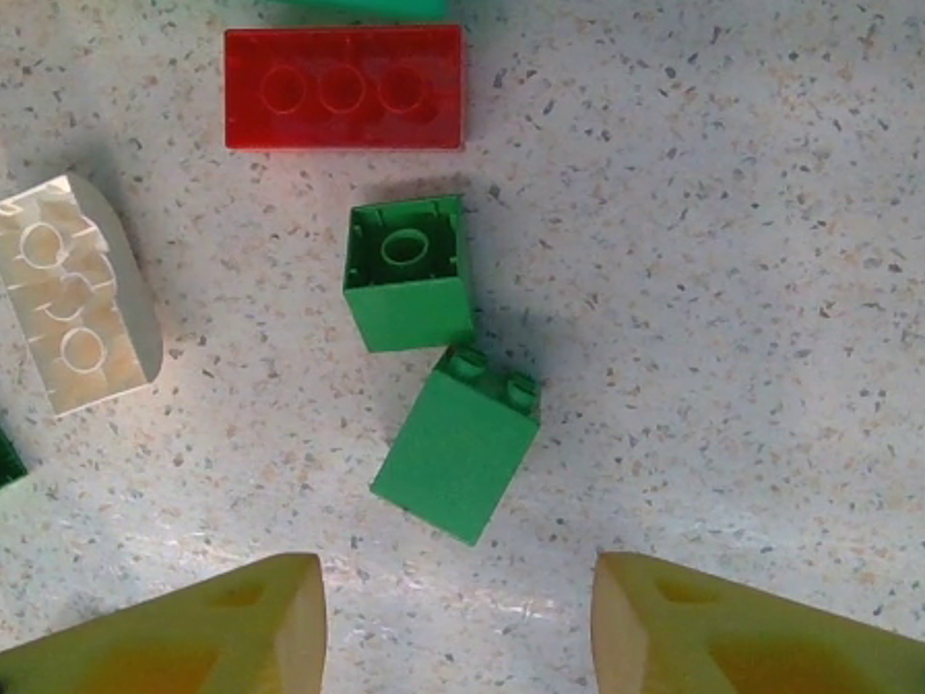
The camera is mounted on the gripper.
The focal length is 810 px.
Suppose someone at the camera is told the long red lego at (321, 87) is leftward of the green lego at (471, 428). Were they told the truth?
yes
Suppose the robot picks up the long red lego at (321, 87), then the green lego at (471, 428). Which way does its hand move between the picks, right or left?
right
